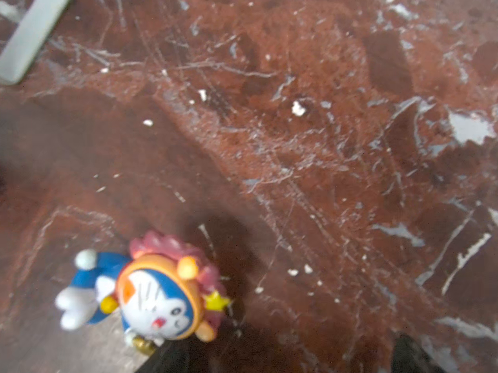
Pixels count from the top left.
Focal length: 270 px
**Question:** For the hand to aim right at the maned figurine at (163, 287), up or down according to its camera?
**Answer:** up

**Question:** Align with the maned figurine at (163, 287): left or right?
**Answer:** left

**Question:** Checking: how far is the maned figurine at (163, 287) from my camera right now? Answer in cm. Roughly is fine.
**Answer:** 8 cm

